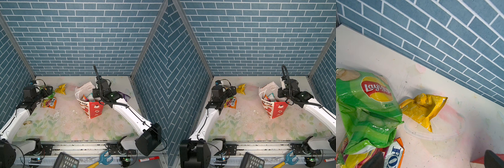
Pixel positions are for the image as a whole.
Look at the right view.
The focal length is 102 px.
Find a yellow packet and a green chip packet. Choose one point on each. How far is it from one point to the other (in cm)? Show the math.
Yellow packet: pixel (424, 110), depth: about 31.1 cm
Green chip packet: pixel (367, 110), depth: about 20.9 cm
Gap in the image plane: about 10.8 cm
Depth gap = 31.1 - 20.9 = 10.2 cm
Distance = sqrt(gap in the image plane^2 + depth gap^2) = sqrt(10.8^2 + 10.2^2) = 14.9 cm
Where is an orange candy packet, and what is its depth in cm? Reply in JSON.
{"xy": [391, 159], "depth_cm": 22.5}
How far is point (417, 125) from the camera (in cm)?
33.3
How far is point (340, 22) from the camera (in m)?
0.386
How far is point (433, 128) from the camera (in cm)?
35.7
